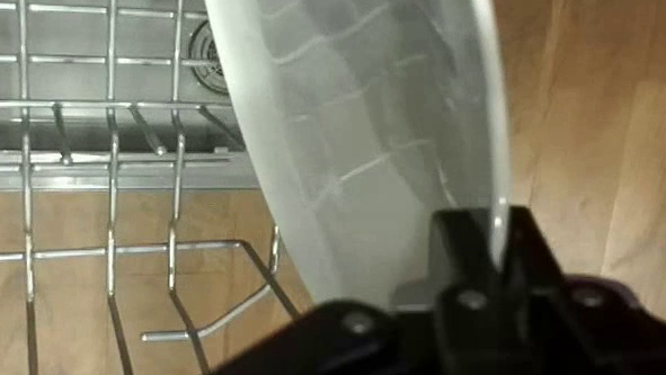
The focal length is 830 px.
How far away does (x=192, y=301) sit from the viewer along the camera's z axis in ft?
3.66

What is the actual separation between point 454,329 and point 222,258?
100.9 cm

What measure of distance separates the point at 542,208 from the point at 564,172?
63 millimetres

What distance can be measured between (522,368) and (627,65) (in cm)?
120.0

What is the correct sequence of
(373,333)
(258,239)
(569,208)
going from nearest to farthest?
(373,333)
(258,239)
(569,208)

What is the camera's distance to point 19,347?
1.05 metres

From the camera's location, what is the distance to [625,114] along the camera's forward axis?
123.6cm

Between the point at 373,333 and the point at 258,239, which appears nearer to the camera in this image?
the point at 373,333

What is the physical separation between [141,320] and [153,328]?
0.068 feet

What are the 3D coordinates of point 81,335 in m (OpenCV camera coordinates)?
(-0.327, 0.192, 1.078)

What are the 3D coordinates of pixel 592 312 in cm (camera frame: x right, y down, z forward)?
(3.9, 1.9, 12.5)

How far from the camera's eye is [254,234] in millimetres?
1100

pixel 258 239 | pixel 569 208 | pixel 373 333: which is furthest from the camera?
pixel 569 208

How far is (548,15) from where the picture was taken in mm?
1148

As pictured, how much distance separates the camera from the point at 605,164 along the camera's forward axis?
49.38 inches

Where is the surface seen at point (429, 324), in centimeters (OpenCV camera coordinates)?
(1.5, 2.1, 12.9)

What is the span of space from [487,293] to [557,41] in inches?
43.21

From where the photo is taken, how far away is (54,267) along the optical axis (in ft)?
3.42

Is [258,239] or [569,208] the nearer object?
[258,239]

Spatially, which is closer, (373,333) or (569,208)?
(373,333)

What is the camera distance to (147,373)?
1.13 meters

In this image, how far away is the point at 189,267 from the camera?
1100 millimetres
